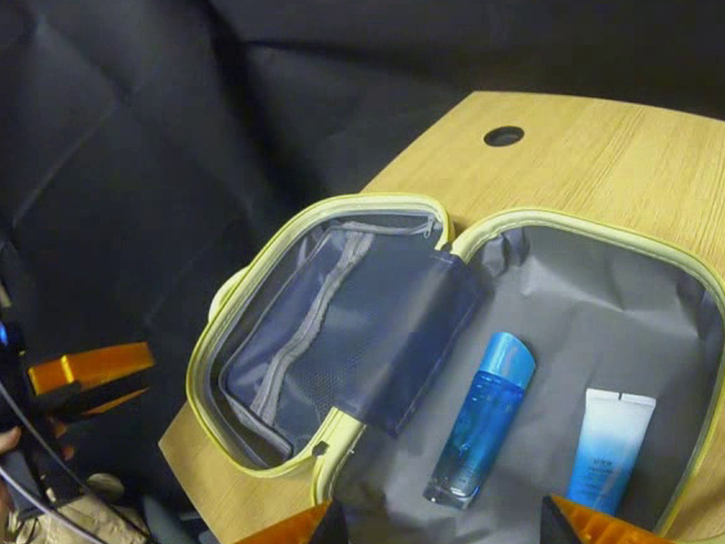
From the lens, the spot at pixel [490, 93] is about 0.593 m away.
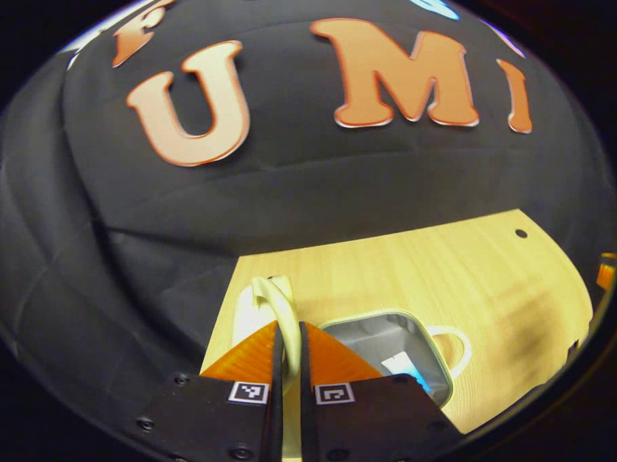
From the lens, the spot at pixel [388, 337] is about 0.404 m away.
